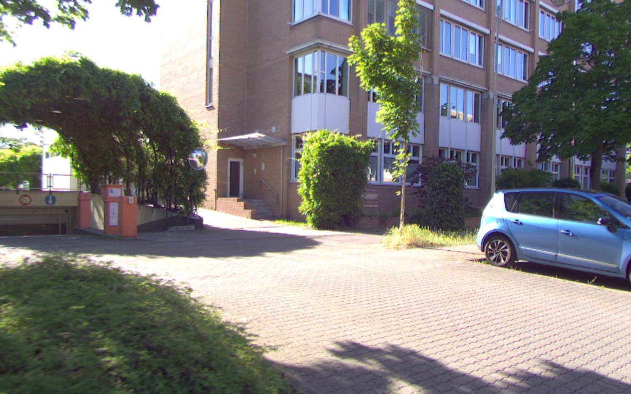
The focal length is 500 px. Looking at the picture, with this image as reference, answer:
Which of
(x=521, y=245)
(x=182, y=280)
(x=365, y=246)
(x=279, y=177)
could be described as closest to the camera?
(x=182, y=280)

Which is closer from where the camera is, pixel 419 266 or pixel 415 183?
pixel 419 266

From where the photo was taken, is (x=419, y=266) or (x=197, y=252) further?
(x=197, y=252)

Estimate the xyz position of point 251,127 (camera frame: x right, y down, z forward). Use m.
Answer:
(-3.27, -3.44, 25.44)

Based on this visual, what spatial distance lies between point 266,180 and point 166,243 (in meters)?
13.6

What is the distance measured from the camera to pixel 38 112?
21.4 metres

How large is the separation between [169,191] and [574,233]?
46.2ft

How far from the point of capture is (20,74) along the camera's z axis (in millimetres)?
14254

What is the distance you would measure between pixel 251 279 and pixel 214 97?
19.5m

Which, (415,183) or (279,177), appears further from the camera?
(415,183)

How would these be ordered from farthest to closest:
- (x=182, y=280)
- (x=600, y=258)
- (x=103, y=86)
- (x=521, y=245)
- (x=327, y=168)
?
(x=327, y=168), (x=103, y=86), (x=521, y=245), (x=600, y=258), (x=182, y=280)

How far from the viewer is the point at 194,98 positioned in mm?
26846

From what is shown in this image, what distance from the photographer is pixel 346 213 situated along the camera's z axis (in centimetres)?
1831

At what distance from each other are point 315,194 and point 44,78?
9128mm

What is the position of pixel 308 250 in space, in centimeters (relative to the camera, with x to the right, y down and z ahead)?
(-15, 110, 1055)

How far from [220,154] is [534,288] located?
19.5 meters

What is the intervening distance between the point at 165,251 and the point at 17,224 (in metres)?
24.6

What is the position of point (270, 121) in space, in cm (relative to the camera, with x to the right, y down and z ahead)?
(-216, -354, 2412)

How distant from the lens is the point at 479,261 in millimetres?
9852

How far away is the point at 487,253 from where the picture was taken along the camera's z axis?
34.8 ft

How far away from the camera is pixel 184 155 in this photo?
1791 cm

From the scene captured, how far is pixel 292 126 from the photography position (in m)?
23.0

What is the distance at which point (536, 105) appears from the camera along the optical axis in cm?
1963
